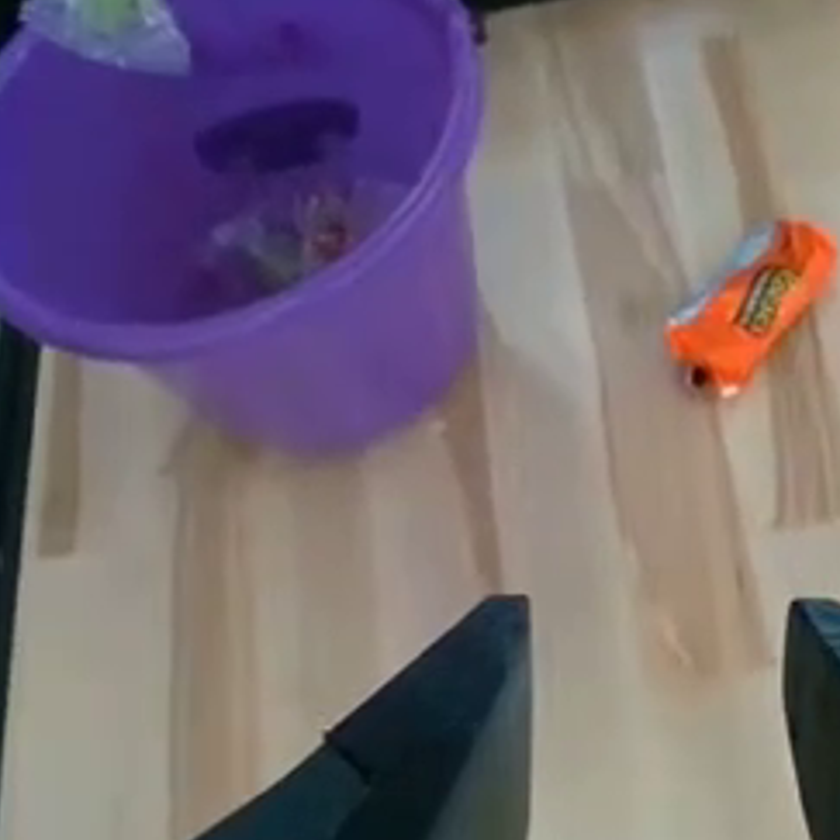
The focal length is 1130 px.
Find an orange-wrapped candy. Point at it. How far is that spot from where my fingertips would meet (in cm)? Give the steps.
Where the fingertips would meet: at (693, 667), depth ≈ 10.9 cm
Orange-wrapped candy: at (731, 323), depth ≈ 41.7 cm
Forward = object depth − fingertip depth = 41.7 − 10.9 = 30.8 cm
Right of the fingertips ≈ 4.4 cm
Down from the fingertips ≈ -7.5 cm
Distance = √(forward² + right² + down²) = √(30.8² + 4.4² + (-7.5)²) = 32.0 cm
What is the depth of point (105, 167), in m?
0.398
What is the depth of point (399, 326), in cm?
35.7
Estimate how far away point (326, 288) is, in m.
0.301
